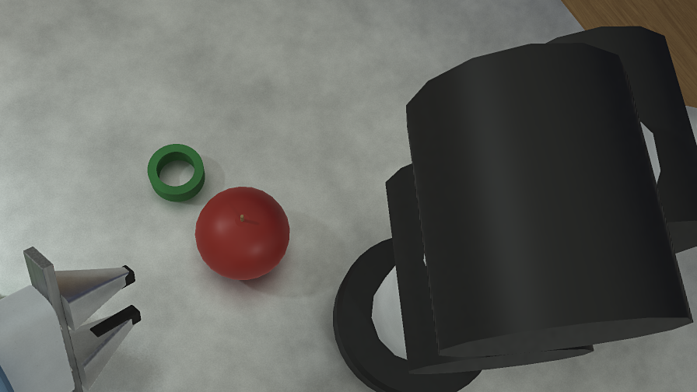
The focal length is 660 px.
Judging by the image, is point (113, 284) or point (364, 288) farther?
point (364, 288)

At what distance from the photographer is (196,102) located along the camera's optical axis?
24.20 inches

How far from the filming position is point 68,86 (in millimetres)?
603

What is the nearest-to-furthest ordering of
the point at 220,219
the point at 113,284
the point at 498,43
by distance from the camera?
the point at 113,284 → the point at 220,219 → the point at 498,43

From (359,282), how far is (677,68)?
4.014 feet

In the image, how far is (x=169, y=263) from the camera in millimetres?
561

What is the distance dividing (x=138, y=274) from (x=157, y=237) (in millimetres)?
35

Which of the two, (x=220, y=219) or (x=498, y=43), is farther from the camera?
(x=498, y=43)

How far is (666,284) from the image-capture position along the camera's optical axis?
0.800 ft

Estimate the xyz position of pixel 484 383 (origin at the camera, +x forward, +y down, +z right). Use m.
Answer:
(0.562, 0.158, 0.115)

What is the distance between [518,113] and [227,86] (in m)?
0.41

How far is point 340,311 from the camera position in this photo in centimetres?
53.2

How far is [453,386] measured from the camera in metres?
0.52

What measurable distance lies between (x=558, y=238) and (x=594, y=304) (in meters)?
0.03

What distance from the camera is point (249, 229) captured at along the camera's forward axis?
20.02 inches

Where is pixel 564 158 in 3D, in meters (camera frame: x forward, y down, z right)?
(0.249, -0.014, 0.081)

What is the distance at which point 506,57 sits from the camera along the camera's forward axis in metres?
0.27

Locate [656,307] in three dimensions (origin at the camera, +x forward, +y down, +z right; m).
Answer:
(0.236, 0.040, 0.109)

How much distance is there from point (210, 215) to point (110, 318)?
13.2 cm

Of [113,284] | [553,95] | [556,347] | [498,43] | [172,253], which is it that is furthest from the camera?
[498,43]

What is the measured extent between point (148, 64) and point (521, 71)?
1.466 feet

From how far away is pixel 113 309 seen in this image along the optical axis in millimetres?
543

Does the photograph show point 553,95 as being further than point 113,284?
No
